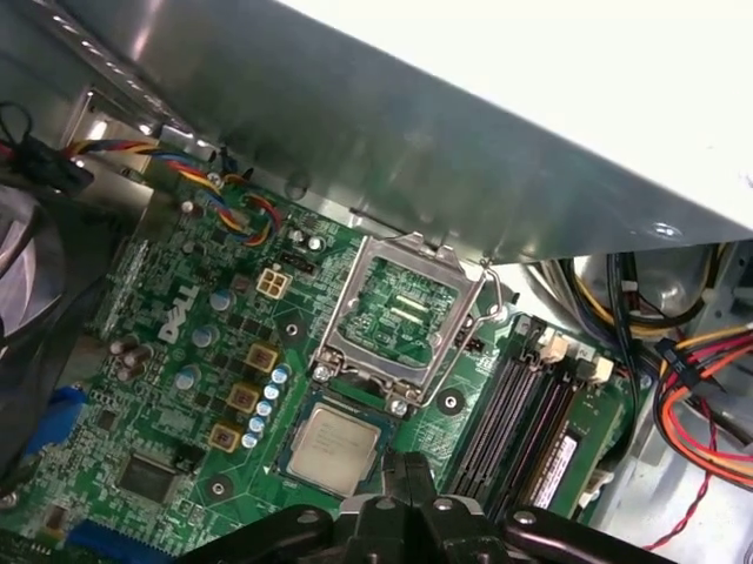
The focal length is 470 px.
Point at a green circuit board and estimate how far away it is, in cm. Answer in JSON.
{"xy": [134, 422], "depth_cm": 19.8}
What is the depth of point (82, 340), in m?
0.19
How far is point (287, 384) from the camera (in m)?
0.20
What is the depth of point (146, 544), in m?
0.20
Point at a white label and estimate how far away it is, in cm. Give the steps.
Pixel: (186, 294)
Opposite edges: (165, 341), (190, 288)
Span in the image = √((190 - 165)² + (341 - 288)²) = 59 px
Physical span ≈ 2.5 cm
Distance from the camera = focal length · physical span / span in the image = 470 · 2.5 / 59 = 19.9 cm
